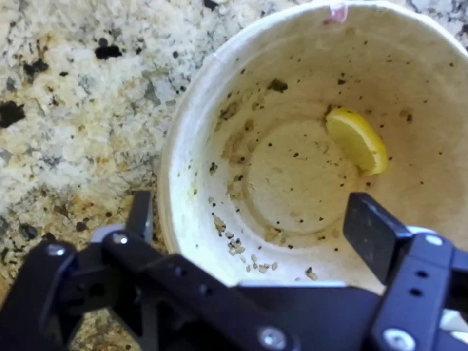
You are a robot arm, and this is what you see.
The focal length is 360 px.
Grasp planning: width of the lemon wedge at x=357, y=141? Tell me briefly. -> Probably around 2.5 centimetres.
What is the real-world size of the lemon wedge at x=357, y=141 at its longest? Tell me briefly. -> Somewhere around 5.5 centimetres.
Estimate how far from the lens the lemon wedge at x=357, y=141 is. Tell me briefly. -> About 24.2 centimetres from the camera.
